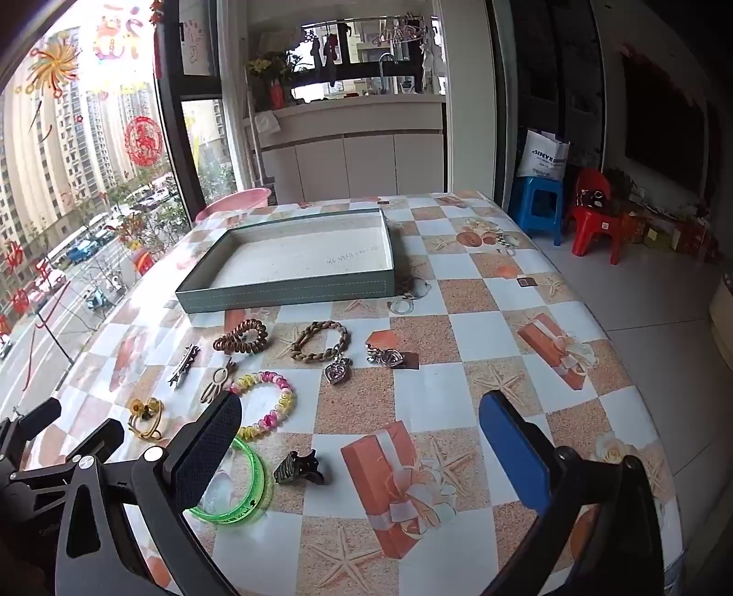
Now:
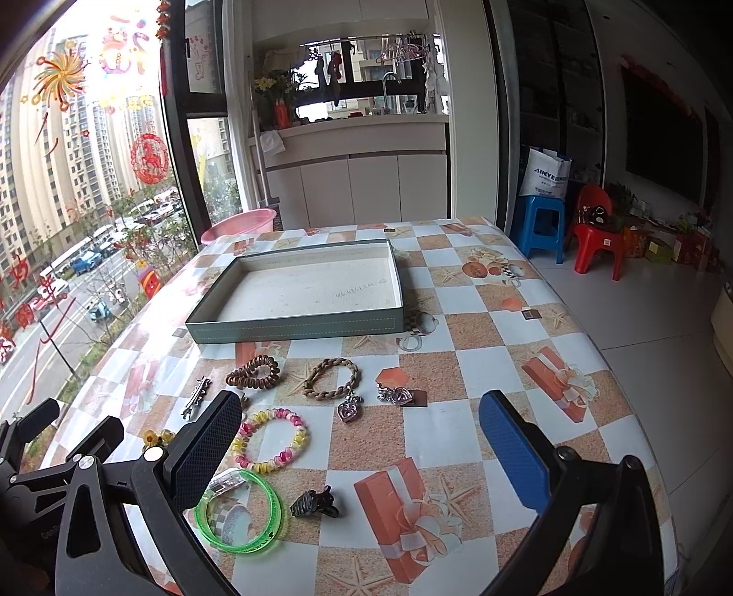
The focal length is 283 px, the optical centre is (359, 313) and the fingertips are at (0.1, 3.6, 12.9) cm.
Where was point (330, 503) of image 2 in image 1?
[314, 468]
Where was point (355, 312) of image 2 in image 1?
[345, 275]
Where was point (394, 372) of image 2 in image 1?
[385, 335]
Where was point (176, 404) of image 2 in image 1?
[163, 373]
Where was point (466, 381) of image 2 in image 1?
[459, 344]
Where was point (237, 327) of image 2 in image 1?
[226, 294]
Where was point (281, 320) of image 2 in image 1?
[271, 284]
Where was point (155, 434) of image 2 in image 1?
[141, 403]
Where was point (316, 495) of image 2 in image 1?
[299, 458]
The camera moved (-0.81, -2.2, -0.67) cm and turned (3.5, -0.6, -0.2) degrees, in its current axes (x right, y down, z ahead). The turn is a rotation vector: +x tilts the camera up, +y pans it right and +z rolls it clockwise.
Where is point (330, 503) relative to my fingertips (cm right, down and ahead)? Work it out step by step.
Match in image 1: (314, 468)
Lens distortion: large, but it has little effect on this depth
Without the rotation = (314, 468) rotated by (-3.5, 0.6, 0.2) degrees = (315, 491)
Shift in x = 315 - 330 = -15 px
Pixels from centre = 315 - 359 = -44 px
Depth = (focal length * move right - pixels from centre * move ahead) / shift = (283 * (-0.81) - (-44) * (-0.67)) / (-15) = (-229.23 - 29.48) / (-15) = -258.71 / (-15) = 17.2 cm
Right of the camera ≈ -2.1 cm
Down from the camera ≈ 13.9 cm
From the fingertips = (right, down, depth) - fingertips = (-2.1, 13.9, 17.2) - (0.1, 3.6, 12.9) = (-2.2, 10.3, 4.3) cm
Would the fingertips close on that exact spot? no
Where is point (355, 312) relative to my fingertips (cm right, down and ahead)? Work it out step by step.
Match in image 1: (345, 275)
Lens distortion: small
Without the rotation = (345, 275) rotated by (-3.5, 0.6, 0.2) degrees = (348, 292)
Shift in y = 292 - 312 = -20 px
Pixels from centre = 292 - 313 = -21 px
Depth = (focal length * move down - pixels from centre * move ahead) / shift = (283 * (-2.2) - (-21) * (-0.67)) / (-20) = (-622.6 - 14.07) / (-20) = -636.67 / (-20) = 31.8 cm
Right of the camera = (x - centre x) * depth / focal length = (355 - 359) * 31.8 / 283 = -0.4 cm
Down from the camera = (y - centre y) * depth / focal length = (312 - 313) * 31.8 / 283 = -0.1 cm
From the fingertips = (right, down, depth) - fingertips = (-0.4, -0.1, 31.8) - (0.1, 3.6, 12.9) = (-0.5, -3.7, 18.9) cm
Would the fingertips close on that exact spot? no
